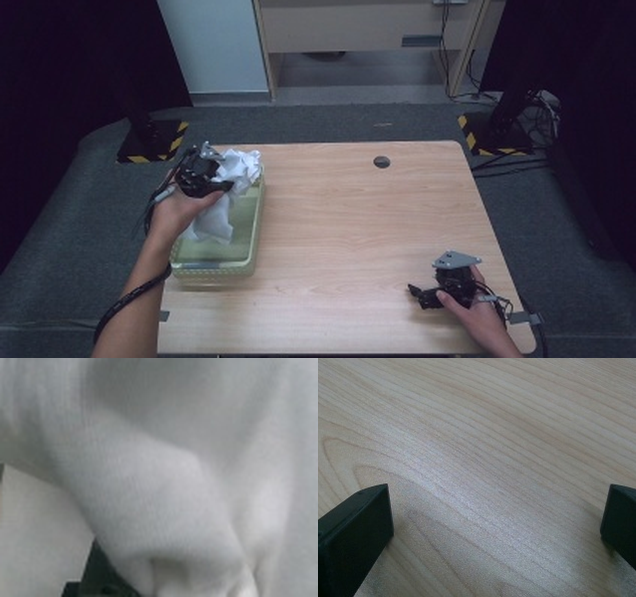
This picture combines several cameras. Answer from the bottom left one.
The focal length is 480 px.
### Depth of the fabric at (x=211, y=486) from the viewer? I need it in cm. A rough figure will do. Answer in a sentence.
The range from the camera to the fabric at (x=211, y=486) is 8 centimetres.

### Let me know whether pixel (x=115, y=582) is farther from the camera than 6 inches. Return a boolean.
False

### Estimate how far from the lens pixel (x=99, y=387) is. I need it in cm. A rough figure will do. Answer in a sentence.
Pixel (x=99, y=387) lies at roughly 7 centimetres from the camera.

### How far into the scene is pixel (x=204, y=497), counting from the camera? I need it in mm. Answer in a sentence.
The depth of pixel (x=204, y=497) is 80 millimetres.

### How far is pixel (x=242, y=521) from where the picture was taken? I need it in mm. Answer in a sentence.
The depth of pixel (x=242, y=521) is 84 millimetres.

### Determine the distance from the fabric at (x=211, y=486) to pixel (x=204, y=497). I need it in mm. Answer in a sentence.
The real-world distance between the fabric at (x=211, y=486) and pixel (x=204, y=497) is approximately 4 millimetres.

